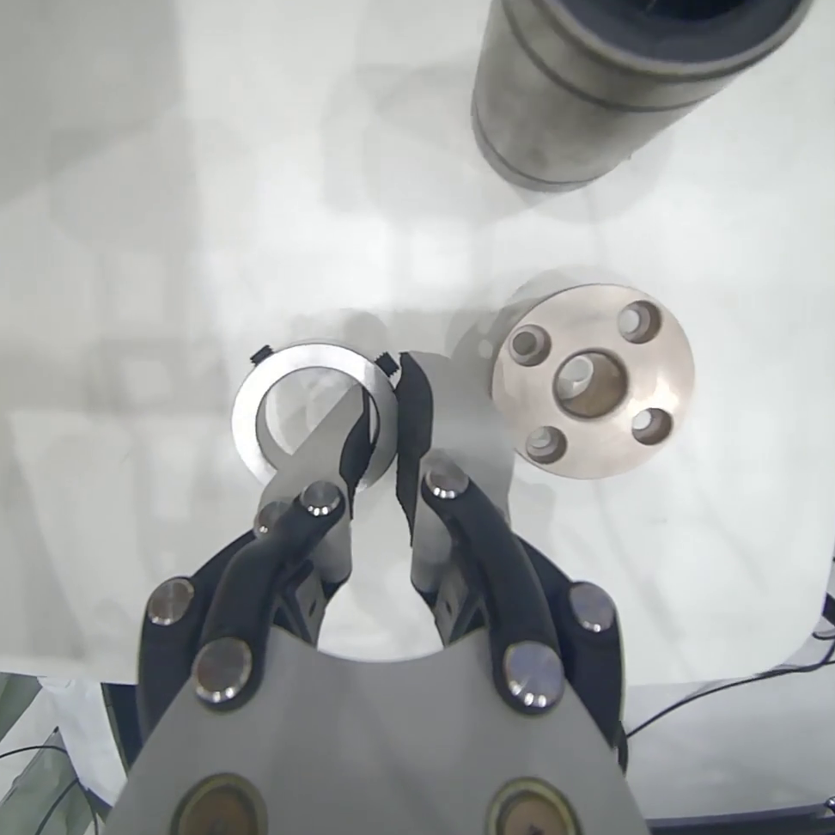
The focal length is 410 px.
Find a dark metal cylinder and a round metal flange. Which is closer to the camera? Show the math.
Dark metal cylinder: pixel (600, 50), depth ~ 5.9 cm
Round metal flange: pixel (593, 377), depth ~ 13.0 cm
Comparison: 5.9 < 13.0
Answer: dark metal cylinder
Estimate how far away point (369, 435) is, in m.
0.12
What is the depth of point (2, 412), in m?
0.17
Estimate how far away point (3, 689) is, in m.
0.69
